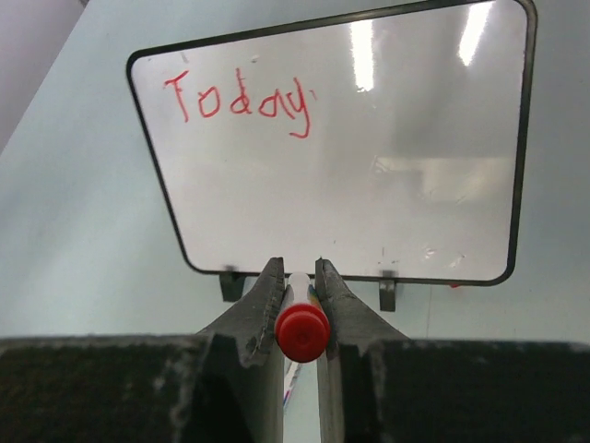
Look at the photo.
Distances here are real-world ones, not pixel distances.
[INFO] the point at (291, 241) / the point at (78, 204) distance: 0.34 m
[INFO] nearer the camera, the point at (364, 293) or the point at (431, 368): the point at (431, 368)
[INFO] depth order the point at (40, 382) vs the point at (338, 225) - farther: the point at (338, 225)
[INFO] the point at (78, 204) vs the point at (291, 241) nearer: the point at (291, 241)
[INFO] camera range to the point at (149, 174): 0.51 m
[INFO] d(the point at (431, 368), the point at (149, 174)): 0.52 m
